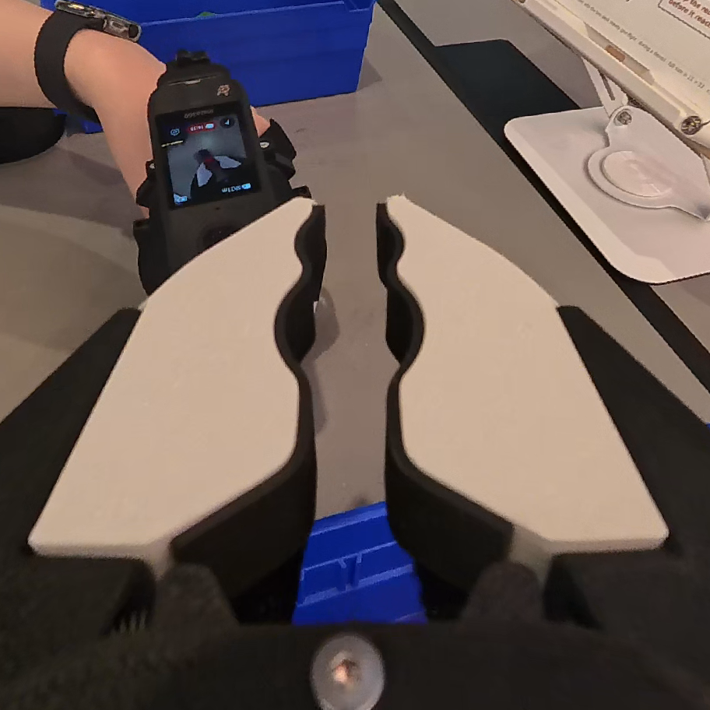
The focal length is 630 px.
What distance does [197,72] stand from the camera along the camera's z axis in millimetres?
266

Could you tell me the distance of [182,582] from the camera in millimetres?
65

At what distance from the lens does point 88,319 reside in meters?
0.421

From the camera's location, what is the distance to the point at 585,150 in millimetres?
561

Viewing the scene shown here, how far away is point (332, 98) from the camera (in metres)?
0.595

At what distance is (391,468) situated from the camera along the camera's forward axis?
0.254 ft

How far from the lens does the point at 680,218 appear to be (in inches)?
20.19

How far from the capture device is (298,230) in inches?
4.41
